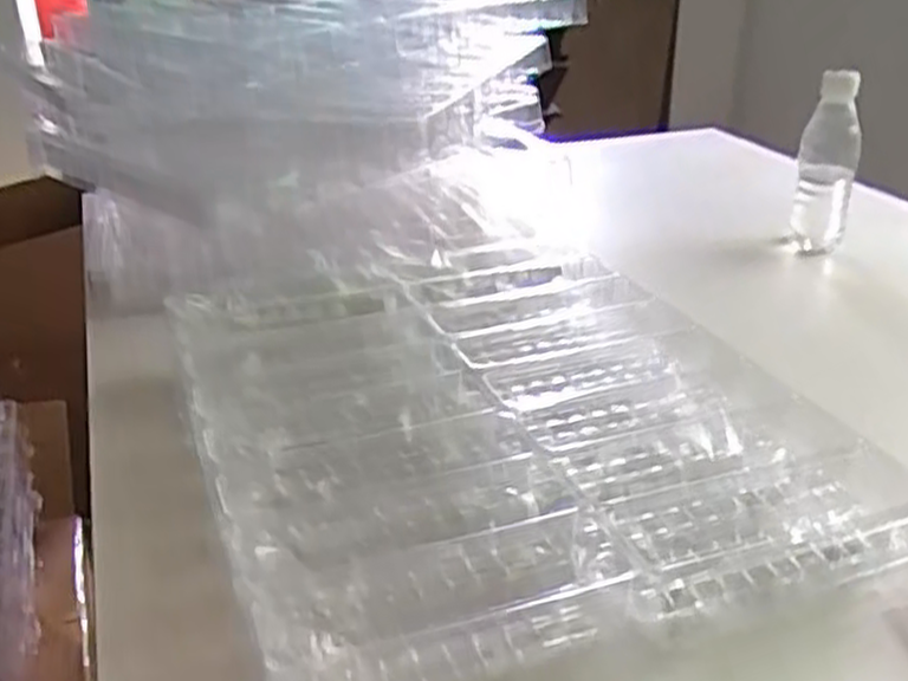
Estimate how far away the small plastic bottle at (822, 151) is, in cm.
92.4
